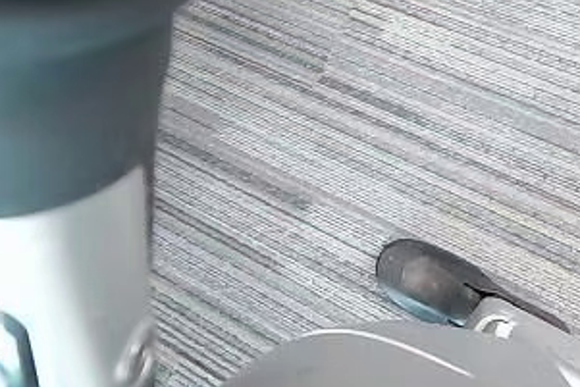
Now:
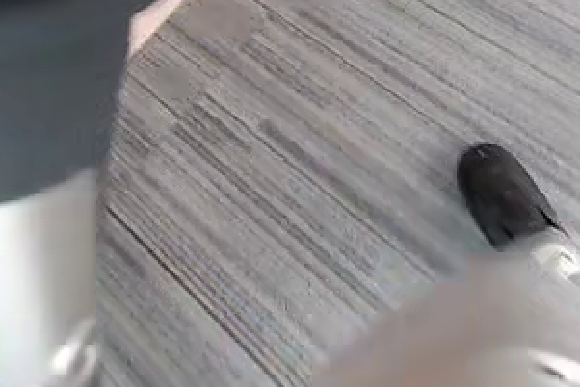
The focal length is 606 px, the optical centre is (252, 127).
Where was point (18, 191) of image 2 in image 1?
on the gripper
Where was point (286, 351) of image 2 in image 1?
hidden
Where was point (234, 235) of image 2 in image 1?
out of view
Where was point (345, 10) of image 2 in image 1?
out of view
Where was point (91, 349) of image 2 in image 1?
on the gripper
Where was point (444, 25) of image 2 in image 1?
out of view
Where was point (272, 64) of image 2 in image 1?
out of view
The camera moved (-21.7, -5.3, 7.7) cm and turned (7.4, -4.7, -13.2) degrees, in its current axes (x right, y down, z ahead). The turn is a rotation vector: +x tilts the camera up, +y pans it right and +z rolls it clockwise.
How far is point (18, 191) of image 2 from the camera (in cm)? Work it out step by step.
In image 1: it moves with the camera, so can't triangulate
Depth by eye ≈ 6.2 cm
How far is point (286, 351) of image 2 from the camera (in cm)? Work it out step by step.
In image 1: hidden, so can't triangulate
Depth by eye ≈ 55.1 cm
